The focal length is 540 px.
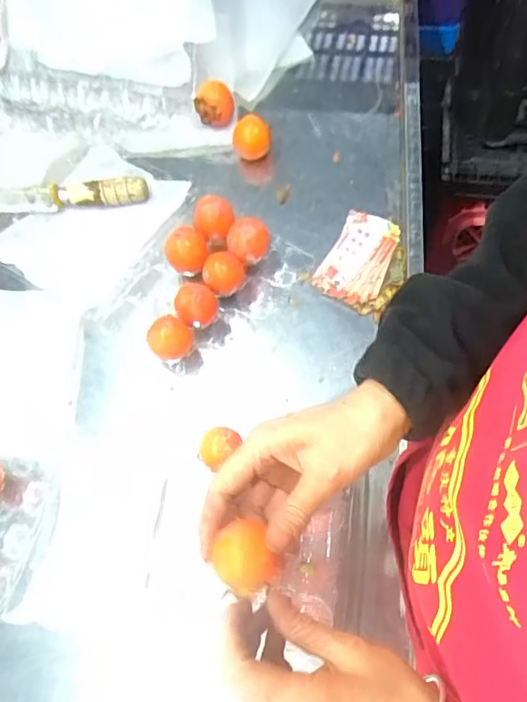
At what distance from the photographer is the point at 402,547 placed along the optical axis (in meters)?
0.435

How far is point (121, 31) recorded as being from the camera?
72.8cm

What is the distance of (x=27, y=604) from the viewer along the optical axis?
1.579ft

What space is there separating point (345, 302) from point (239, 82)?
0.995 feet

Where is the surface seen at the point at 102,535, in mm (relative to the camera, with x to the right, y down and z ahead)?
(-157, 187, 533)

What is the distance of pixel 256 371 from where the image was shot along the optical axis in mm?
628

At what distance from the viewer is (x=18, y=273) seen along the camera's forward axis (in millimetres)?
661

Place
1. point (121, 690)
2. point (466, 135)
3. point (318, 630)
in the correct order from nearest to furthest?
point (318, 630) → point (121, 690) → point (466, 135)

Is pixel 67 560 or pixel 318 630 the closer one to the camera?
pixel 318 630

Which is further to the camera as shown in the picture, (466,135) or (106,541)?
(466,135)

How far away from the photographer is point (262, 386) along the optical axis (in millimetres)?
625

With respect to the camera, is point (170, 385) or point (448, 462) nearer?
point (448, 462)

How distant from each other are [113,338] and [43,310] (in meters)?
0.074

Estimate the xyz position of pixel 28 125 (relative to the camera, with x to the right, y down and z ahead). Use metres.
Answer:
(-0.232, -0.212, 0.686)

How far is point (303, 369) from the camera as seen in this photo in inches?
24.65

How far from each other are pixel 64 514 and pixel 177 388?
0.173m

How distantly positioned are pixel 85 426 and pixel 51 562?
14.7cm

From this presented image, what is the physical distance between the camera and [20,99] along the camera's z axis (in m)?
0.668

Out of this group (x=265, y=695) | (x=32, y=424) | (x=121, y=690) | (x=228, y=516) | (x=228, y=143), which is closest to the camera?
(x=265, y=695)

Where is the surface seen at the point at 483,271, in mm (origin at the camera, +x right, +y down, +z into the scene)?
(139, -45, 345)

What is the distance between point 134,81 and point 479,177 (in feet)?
1.730

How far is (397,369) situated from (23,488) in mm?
420

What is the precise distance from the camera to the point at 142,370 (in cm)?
62.6
